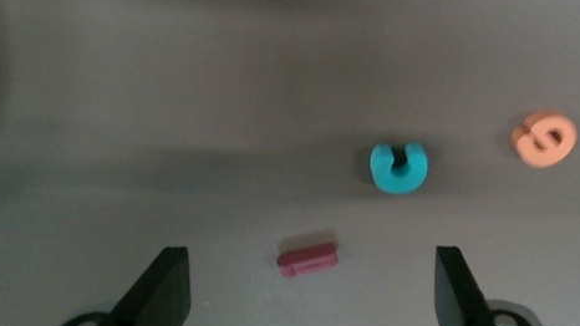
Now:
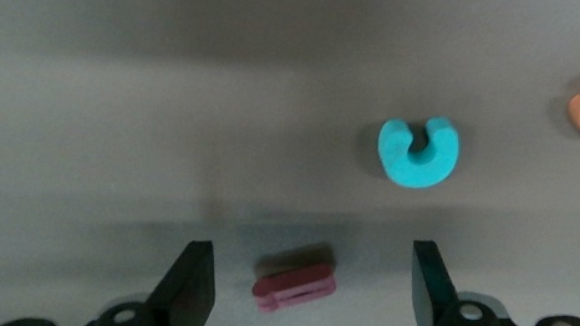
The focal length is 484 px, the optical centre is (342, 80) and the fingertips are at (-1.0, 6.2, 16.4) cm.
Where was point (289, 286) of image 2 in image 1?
[303, 259]
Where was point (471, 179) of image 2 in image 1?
[437, 188]
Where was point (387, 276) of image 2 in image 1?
[375, 255]
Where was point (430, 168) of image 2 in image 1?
[406, 180]
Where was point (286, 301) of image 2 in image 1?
[302, 270]
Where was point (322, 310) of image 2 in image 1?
[328, 277]
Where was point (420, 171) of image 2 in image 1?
[399, 182]
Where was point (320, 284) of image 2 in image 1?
[326, 258]
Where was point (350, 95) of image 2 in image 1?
[350, 126]
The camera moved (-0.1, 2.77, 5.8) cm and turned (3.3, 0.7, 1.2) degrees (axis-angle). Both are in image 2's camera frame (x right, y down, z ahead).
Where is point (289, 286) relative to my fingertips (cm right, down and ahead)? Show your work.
In image 1: (303, 259)
Lens distortion: small, but the point shifts too little to triangulate reliably
Estimated depth: about 16.3 cm
Right of the camera = (x - centre x) * depth / focal length = (289 - 342) * 16.3 / 484 = -1.8 cm
Down from the camera = (y - centre y) * depth / focal length = (286 - 80) * 16.3 / 484 = 6.9 cm
From the fingertips = (right, down, depth) - fingertips = (-1.8, 6.9, 16.3) - (-1.0, 6.2, 16.4) = (-0.8, 0.7, -0.1) cm
Between the fingers? yes
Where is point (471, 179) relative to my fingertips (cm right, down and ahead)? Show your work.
In image 1: (437, 188)
Lens distortion: small
With the camera's turn undone = (437, 188) rotated by (-3.3, -0.7, -1.2) degrees = (435, 215)
Parallax in x = 435 - 471 = -36 px
Pixels from centre = 435 - 342 = 93 px
Depth = (focal length * move right - pixels from centre * move ahead) / parallax = (484 * (-0.1) - 93 * 5.8) / (-36) = (-48.4 - 539.4) / (-36) = -587.8 / (-36) = 16.3 cm
Right of the camera = (x - centre x) * depth / focal length = (471 - 342) * 16.3 / 484 = 4.3 cm
Down from the camera = (y - centre y) * depth / focal length = (179 - 80) * 16.3 / 484 = 3.3 cm
From the fingertips = (right, down, depth) - fingertips = (4.3, 3.3, 16.3) - (-1.0, 6.2, 16.4) = (5.3, -2.9, -0.1) cm
Between the fingers? no
